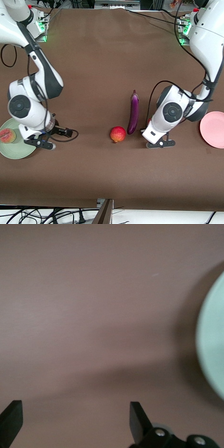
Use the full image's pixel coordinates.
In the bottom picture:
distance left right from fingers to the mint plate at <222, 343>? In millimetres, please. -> right by 184 millimetres
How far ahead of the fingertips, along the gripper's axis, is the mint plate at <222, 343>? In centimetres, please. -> 7.7 centimetres
